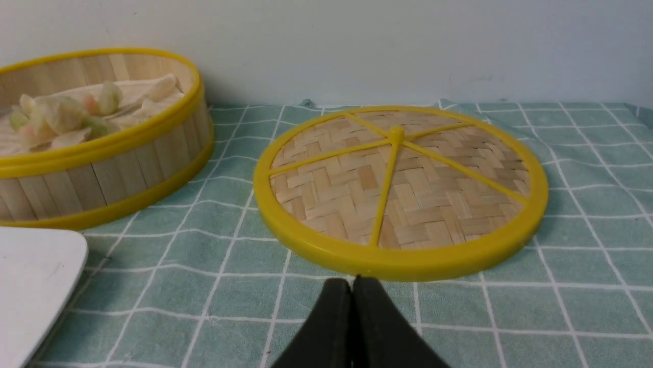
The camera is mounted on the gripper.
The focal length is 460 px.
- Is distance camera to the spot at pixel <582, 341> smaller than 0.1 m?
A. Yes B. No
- B
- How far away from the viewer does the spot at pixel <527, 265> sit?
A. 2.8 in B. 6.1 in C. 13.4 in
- C
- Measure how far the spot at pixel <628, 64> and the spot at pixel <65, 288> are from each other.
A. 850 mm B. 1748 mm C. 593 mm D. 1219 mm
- C
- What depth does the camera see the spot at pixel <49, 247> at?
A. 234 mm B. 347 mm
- B
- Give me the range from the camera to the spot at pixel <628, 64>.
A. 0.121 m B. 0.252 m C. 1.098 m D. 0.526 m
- D
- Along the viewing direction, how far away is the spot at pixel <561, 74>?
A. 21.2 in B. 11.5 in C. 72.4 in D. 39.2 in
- A
